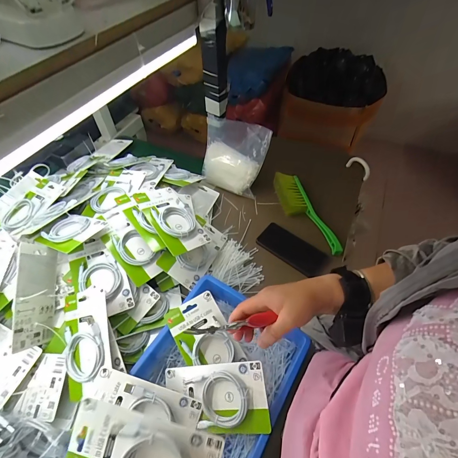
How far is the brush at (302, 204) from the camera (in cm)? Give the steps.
Edge pixels: (278, 172), (333, 255)
Actual size across the line of sight ≈ 26.9 cm
Apparent size = sqrt((333 - 278)^2 + (255 - 172)^2) = 100 px
Focal length ≈ 270 px
Depth = focal length * actual size / apparent size = 270 * 26.9 / 100 = 72.6 cm
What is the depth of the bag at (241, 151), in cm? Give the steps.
Edge pixels: (241, 121), (227, 191)
Actual size across the line of sight ≈ 19.9 cm
Apparent size = sqrt((241 - 227)^2 + (191 - 121)^2) = 71 px
Depth = focal length * actual size / apparent size = 270 * 19.9 / 71 = 75.7 cm
